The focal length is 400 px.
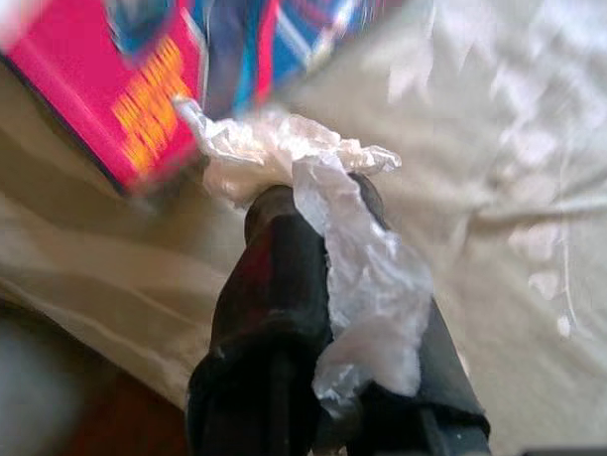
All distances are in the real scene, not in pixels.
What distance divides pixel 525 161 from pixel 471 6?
7.3cm

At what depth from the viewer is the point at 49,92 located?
11.7 centimetres

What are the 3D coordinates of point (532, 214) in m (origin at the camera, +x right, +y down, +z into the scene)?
(0.109, -0.007, 0.189)

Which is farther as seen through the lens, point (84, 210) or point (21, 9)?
point (84, 210)

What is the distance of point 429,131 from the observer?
0.551ft

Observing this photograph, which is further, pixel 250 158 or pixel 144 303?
pixel 144 303

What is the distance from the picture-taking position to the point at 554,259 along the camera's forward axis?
19.6cm

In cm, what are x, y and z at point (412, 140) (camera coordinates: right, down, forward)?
(4.5, -3.6, 16.6)

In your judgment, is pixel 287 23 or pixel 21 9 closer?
pixel 21 9

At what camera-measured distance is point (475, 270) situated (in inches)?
7.19

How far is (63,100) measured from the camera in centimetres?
11.8

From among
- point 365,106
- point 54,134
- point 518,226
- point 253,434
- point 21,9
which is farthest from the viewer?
point 518,226

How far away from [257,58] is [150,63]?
34 millimetres

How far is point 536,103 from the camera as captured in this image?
0.184 metres

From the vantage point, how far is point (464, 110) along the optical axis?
173 mm

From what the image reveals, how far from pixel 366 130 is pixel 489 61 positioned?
0.070 metres

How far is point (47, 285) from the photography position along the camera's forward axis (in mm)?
157

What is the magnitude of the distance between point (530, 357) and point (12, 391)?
23.0 centimetres

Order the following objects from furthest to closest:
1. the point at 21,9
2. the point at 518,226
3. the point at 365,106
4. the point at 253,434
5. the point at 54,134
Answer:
1. the point at 518,226
2. the point at 365,106
3. the point at 54,134
4. the point at 21,9
5. the point at 253,434

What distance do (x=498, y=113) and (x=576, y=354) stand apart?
0.131 m

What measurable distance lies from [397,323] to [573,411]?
0.199m

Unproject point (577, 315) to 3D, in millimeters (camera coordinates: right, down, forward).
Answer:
(141, 45, 203)

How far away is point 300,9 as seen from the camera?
5.43 inches
